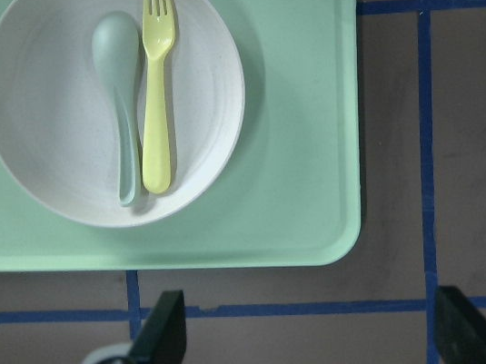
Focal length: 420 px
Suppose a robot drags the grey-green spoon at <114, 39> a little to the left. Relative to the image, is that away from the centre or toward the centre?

away from the centre

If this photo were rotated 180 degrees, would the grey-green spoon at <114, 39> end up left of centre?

no

